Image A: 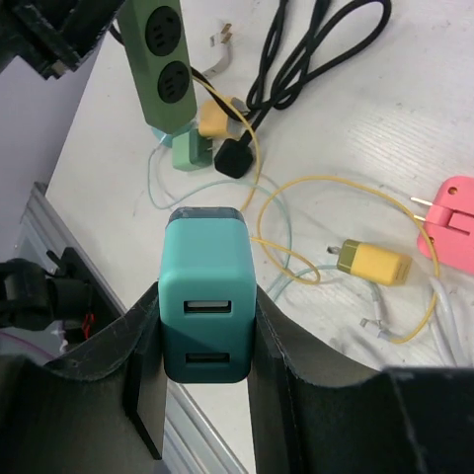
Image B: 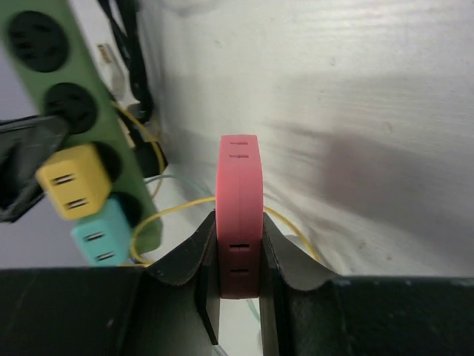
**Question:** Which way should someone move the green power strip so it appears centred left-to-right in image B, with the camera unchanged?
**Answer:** right

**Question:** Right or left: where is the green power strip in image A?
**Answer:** left

